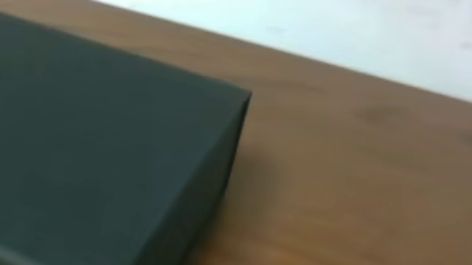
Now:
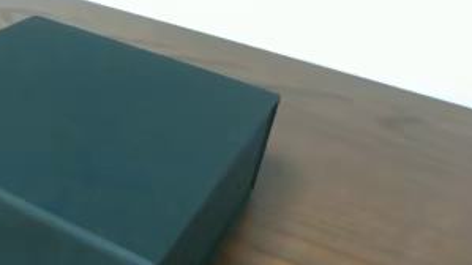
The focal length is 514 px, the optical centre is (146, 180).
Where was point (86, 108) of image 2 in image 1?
[34, 112]
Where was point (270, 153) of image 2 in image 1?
[243, 152]
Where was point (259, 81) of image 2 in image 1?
[233, 72]
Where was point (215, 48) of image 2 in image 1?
[187, 37]
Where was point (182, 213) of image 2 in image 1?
[137, 235]
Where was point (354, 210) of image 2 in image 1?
[333, 212]
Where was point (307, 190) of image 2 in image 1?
[282, 190]
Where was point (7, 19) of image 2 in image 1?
out of view
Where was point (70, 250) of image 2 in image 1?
out of view
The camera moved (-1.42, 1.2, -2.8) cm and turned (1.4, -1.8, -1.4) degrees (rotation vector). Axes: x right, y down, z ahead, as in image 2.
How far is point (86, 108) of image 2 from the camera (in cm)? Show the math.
Match in image 1: (34, 112)
Lens distortion: small
Without the rotation = (34, 112) rotated by (-1.4, 1.8, 1.4) degrees = (53, 123)
Shift in x = 53 - 86 = -33 px
Pixels from centre = 53 - 146 = -93 px
Depth = (focal length × move right - pixels from centre × move ahead) / shift = (514 × (-1.42) - (-93) × (-2.8)) / (-33) = (-729.88 - 260.4) / (-33) = -990.28 / (-33) = 30.0 cm
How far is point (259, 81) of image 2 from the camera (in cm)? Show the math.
Match in image 1: (233, 72)
Lens distortion: small
Without the rotation = (233, 72) rotated by (-1.4, 1.8, 1.4) degrees = (252, 87)
Shift in x = 252 - 259 = -7 px, too small to triangulate
Depth by eye ≈ 53.9 cm
